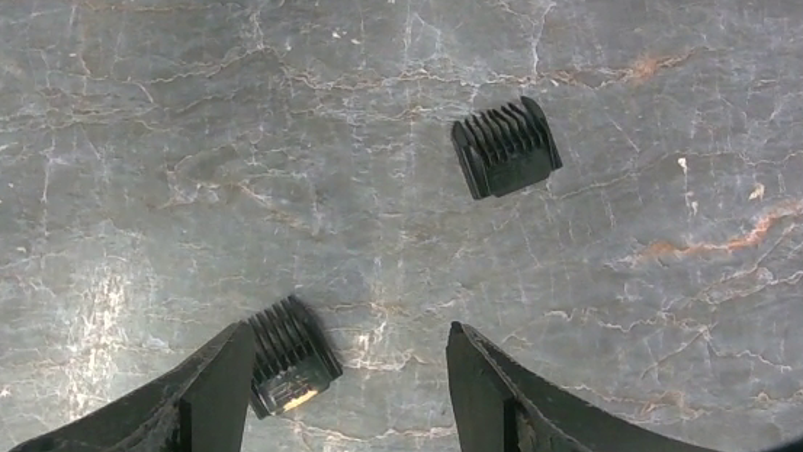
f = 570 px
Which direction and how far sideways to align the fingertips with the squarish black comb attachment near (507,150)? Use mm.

80 millimeters to the right

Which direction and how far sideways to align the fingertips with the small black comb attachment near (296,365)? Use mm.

28 millimeters to the left

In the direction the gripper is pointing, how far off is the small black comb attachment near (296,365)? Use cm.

6.4 centimeters

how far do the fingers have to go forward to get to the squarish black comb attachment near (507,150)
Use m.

0.150 meters

